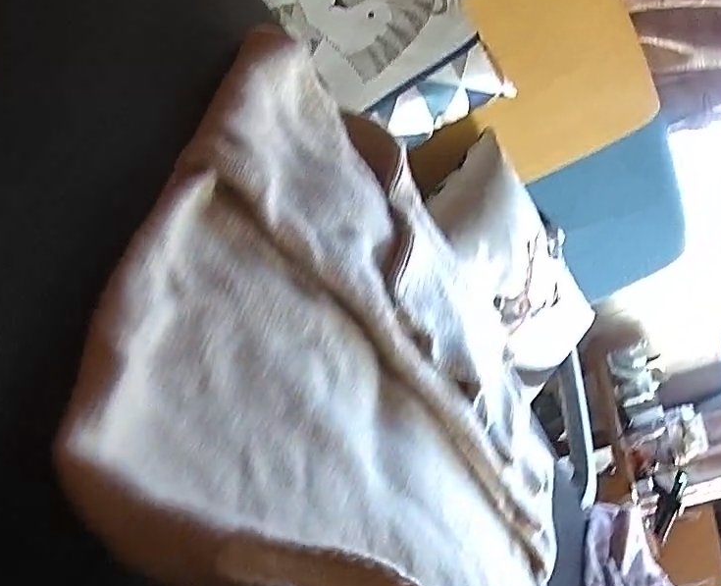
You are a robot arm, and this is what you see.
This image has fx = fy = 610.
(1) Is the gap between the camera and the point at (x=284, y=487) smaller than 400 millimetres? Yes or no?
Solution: yes
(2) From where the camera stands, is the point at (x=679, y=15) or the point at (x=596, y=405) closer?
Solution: The point at (x=679, y=15) is in front.
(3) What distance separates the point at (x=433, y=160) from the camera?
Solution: I'd say 1006 millimetres.
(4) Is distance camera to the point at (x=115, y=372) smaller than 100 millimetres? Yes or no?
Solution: no
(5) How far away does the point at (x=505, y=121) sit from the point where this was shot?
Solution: Roughly 1012 millimetres.
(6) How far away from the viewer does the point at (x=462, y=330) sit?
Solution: Its depth is about 441 millimetres.
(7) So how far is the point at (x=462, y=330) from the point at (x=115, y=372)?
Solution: ~303 millimetres
